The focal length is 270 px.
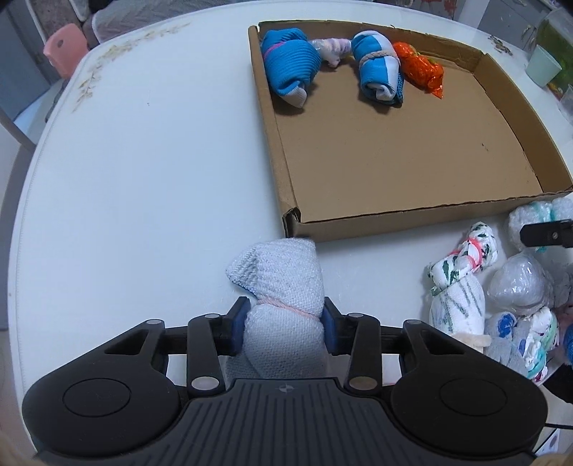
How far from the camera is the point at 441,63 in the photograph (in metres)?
0.248

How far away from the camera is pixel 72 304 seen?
0.494ft

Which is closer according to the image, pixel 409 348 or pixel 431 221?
pixel 409 348

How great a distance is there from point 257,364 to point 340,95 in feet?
0.734

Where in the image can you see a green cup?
[543, 66]

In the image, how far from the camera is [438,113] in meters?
0.215

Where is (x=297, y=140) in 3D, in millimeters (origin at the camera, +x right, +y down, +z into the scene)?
(8, -68, 196)

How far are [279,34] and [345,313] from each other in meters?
0.234

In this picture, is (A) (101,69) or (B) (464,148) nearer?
(B) (464,148)

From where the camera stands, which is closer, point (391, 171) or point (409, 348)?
point (409, 348)

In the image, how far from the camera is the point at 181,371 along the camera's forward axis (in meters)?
0.138

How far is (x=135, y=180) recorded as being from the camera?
187 millimetres

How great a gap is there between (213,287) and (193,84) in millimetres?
203

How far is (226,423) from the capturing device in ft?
0.137

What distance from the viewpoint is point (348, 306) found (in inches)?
6.21

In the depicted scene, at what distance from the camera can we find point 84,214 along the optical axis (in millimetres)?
177

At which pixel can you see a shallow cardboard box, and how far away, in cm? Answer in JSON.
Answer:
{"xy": [287, 169], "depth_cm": 13.4}

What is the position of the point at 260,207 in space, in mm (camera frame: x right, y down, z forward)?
(-18, -15, 180)

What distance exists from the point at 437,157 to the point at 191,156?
209mm

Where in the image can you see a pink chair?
(64, 47)
